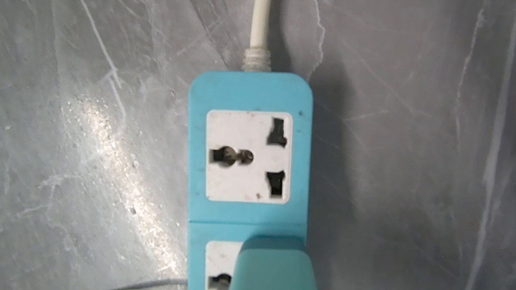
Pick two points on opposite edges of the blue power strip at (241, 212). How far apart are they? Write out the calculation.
Physical size: about 4.2 cm
Edges: (189, 212), (307, 213)
Apparent size = sqrt((307 - 189)^2 + (213 - 212)^2) = 118 px
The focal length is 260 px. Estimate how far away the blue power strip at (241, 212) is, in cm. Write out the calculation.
Depth = focal length * physical size / apparent size = 260 * 4.2 / 118 = 9.3 cm
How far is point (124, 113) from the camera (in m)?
0.118
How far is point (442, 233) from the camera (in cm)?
11.6
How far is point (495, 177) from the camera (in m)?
0.111
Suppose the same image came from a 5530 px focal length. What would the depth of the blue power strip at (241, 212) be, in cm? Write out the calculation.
Depth = focal length * physical size / apparent size = 5530 * 4.2 / 118 = 196.8 cm
